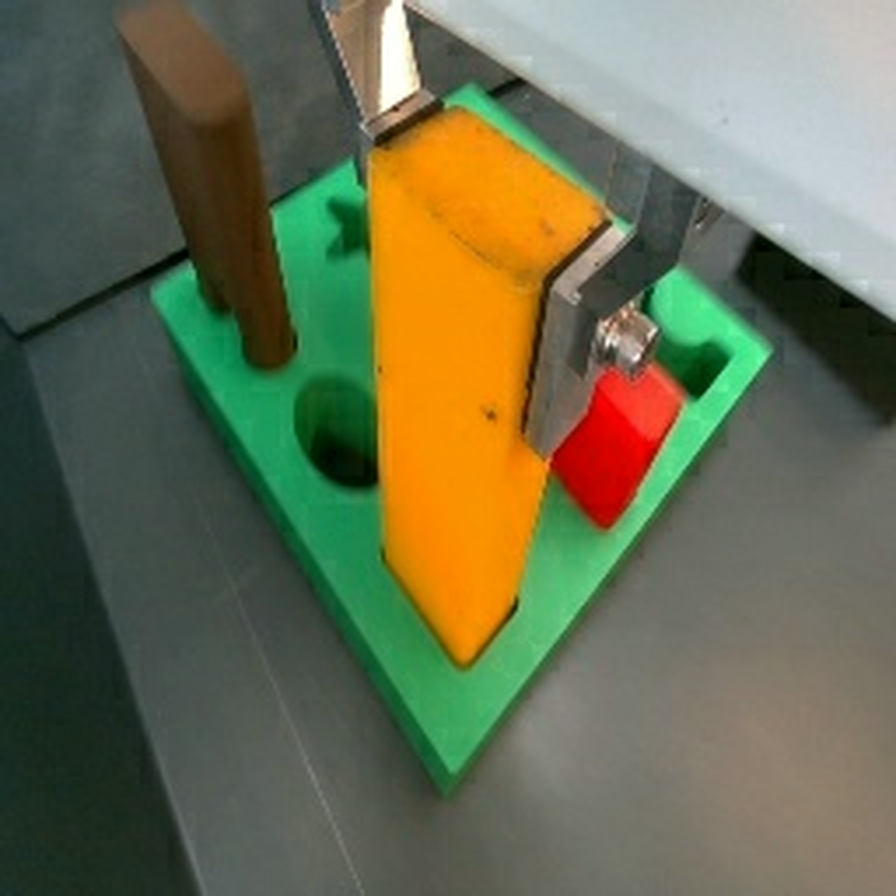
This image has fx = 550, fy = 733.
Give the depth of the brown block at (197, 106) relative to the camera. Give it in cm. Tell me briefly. 16.4 cm, roughly.
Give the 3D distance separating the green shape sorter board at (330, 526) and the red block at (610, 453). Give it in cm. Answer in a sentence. I get 11.4 cm.
